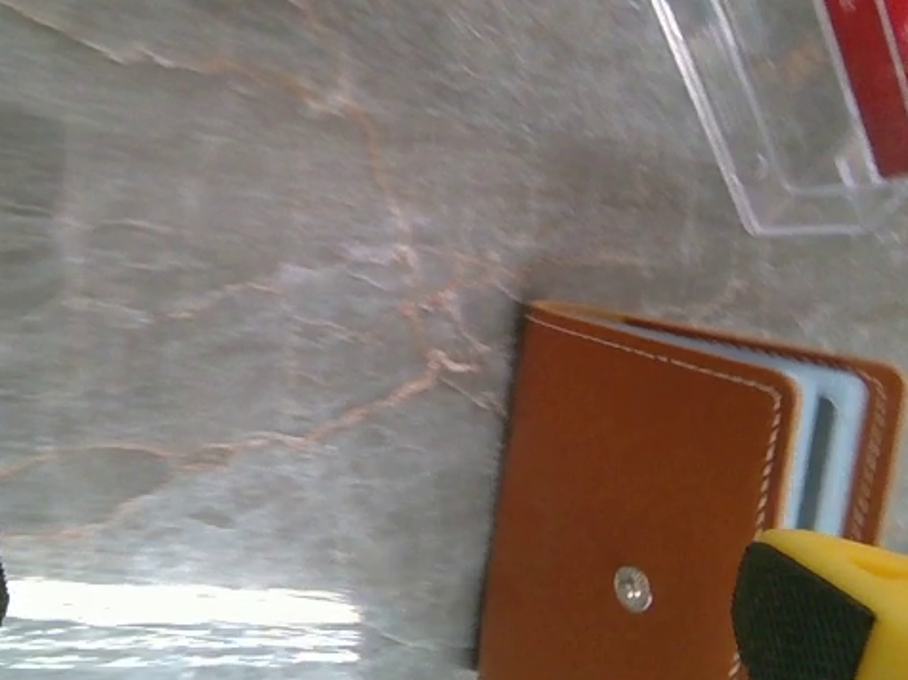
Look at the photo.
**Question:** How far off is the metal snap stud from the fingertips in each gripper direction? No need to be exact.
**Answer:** Right by 6 cm, down by 5 cm and forward by 4 cm.

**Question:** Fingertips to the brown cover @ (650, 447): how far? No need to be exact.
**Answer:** Roughly 8 cm.

